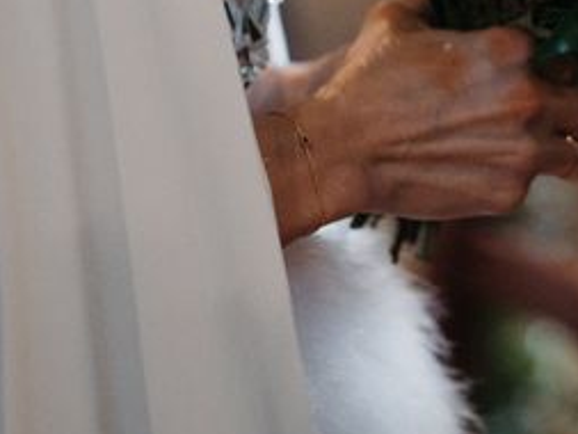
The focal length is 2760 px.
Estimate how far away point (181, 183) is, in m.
0.97
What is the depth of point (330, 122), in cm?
108.0
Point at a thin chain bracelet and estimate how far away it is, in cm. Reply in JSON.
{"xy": [307, 163], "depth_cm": 107.2}
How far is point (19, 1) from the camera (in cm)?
93.9
